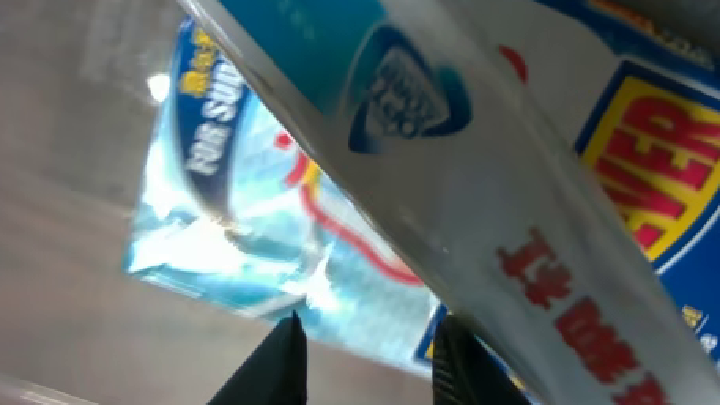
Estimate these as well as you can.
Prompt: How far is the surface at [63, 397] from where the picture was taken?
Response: 0.20 metres

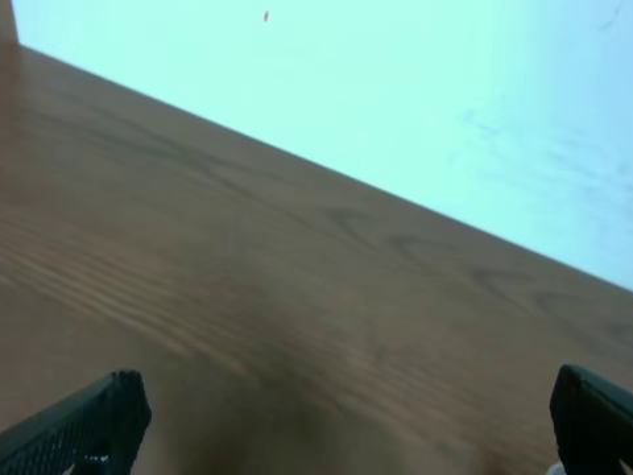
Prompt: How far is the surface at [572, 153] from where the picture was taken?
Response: 0.52 metres

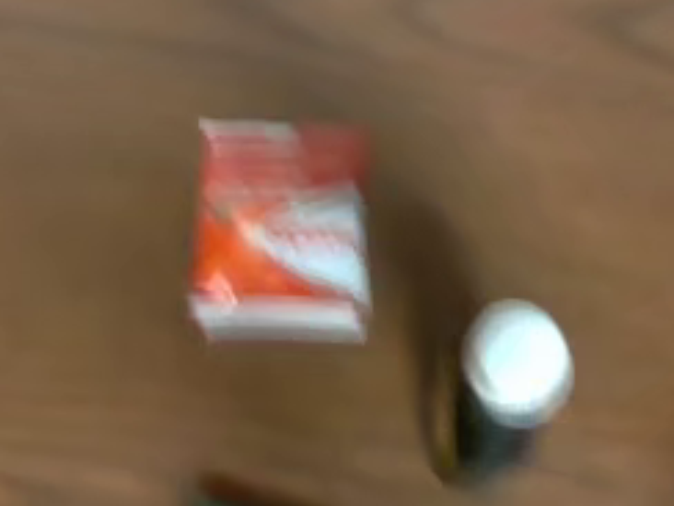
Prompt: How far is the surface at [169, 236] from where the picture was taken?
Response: 0.41 metres

